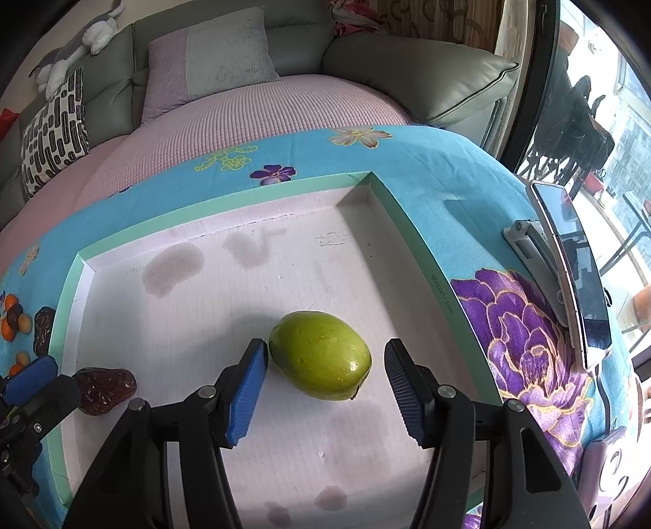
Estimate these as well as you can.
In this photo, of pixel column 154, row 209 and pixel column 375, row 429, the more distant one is pixel column 154, row 209.
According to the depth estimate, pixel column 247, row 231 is 18.9 cm from the camera.
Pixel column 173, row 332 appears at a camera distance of 14.2 cm.
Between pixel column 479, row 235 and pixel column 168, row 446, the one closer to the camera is pixel column 168, row 446.
